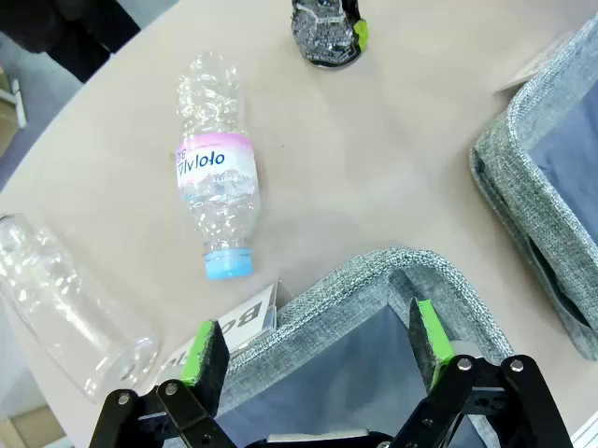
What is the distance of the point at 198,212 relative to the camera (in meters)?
0.228

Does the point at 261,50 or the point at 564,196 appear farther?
the point at 261,50

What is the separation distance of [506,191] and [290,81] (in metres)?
0.189

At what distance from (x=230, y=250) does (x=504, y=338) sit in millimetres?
175

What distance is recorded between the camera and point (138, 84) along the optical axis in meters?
0.291

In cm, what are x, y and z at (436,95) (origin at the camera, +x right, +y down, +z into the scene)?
(11.2, -10.9, 24.7)

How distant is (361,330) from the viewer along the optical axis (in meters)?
0.237

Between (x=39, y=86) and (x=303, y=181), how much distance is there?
6.784 ft

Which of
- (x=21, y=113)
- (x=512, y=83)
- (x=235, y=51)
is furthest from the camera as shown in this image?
(x=21, y=113)

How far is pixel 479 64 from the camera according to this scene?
24.3 cm

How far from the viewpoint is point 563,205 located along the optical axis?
14.0 centimetres

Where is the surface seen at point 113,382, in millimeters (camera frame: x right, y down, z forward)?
(-176, 145, 265)

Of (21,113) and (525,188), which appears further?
(21,113)

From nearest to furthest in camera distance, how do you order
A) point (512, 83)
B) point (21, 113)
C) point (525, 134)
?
point (525, 134)
point (512, 83)
point (21, 113)

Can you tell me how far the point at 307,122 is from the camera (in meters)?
0.261

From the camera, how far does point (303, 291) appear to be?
24.8 centimetres

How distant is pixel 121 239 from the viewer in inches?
10.92

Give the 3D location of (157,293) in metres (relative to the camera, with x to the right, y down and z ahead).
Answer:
(-0.120, 0.055, 0.267)

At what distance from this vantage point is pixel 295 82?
26.6 cm

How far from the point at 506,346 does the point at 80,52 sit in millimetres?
1345

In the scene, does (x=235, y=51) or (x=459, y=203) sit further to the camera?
(x=235, y=51)

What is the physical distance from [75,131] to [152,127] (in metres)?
0.109

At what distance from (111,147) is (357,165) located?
23.1 cm
